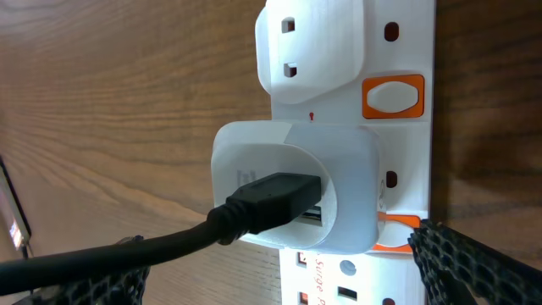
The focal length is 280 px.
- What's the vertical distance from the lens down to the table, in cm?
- 13.4 cm
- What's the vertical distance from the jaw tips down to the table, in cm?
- 6.2 cm
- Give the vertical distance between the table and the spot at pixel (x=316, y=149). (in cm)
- 5.5 cm
